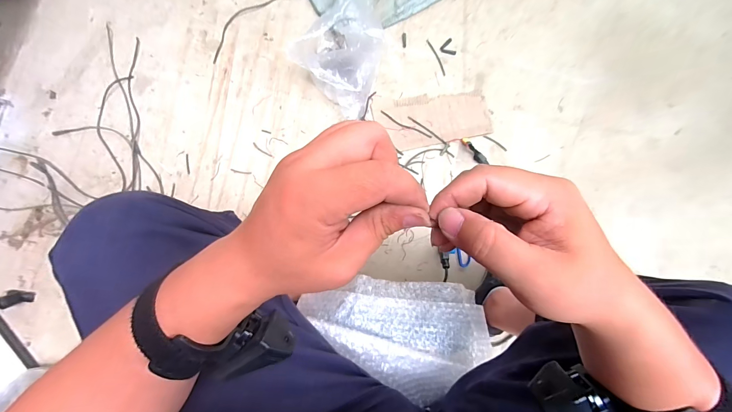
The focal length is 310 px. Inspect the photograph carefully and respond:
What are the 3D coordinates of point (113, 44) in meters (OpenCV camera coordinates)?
(-0.669, -0.429, 0.822)

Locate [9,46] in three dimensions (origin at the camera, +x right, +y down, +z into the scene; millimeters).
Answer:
(-947, -424, 824)

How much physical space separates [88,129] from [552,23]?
1.27m

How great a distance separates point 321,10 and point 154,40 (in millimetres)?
454

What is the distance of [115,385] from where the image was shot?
199 millimetres

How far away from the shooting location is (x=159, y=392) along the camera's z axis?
21.7 cm

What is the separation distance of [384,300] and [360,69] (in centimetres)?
49.4

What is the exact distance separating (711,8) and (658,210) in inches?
24.86

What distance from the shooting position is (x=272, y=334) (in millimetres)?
229

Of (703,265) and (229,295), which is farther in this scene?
(703,265)

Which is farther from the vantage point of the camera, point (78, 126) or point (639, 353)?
point (78, 126)

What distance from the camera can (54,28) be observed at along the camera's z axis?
2.704 feet

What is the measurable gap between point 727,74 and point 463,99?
728 mm

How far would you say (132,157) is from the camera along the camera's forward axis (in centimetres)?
78.2

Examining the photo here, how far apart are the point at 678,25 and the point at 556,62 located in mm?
354

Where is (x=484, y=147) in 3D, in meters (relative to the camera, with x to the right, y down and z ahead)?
(0.302, -0.150, 0.789)

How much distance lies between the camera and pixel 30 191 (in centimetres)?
75.6

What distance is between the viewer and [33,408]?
0.655 ft

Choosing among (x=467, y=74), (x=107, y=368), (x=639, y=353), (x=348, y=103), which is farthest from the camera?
(x=467, y=74)

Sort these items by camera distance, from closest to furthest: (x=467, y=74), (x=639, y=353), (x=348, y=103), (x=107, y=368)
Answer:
(x=639, y=353)
(x=107, y=368)
(x=348, y=103)
(x=467, y=74)

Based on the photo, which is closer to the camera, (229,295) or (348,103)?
(229,295)

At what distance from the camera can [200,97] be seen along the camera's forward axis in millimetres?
803

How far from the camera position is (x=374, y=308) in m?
0.51
